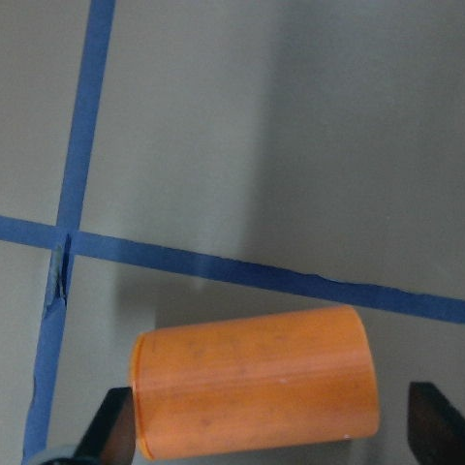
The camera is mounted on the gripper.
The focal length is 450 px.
**In 3D, how far are the fingertips from the plain orange cylinder at pixel [280, 380]?**
approx. 2.0 cm

